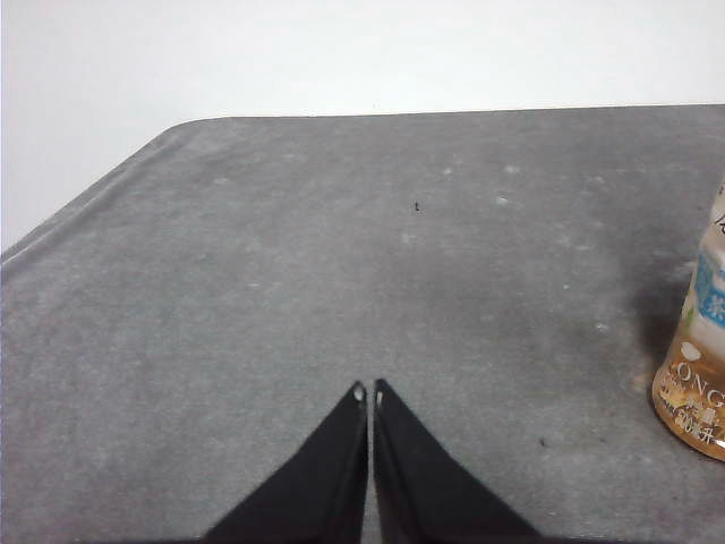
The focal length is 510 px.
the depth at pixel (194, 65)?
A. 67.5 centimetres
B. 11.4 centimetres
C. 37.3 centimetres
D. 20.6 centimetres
A.
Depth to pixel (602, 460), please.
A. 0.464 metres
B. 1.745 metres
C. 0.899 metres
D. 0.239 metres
D.
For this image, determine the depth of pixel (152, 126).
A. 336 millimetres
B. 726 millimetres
B.
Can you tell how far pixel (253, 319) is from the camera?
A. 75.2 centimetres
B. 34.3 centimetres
B.
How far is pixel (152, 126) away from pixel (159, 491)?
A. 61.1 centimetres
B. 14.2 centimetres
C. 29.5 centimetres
A.
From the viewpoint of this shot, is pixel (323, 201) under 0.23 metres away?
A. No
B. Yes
A.
